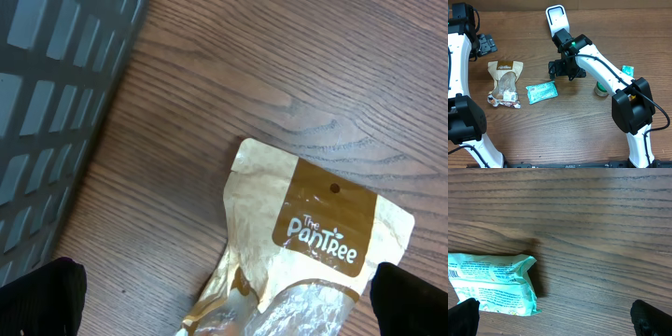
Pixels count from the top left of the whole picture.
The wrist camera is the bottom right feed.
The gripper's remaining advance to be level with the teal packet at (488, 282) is 2.5 in.
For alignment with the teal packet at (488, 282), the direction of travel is left.
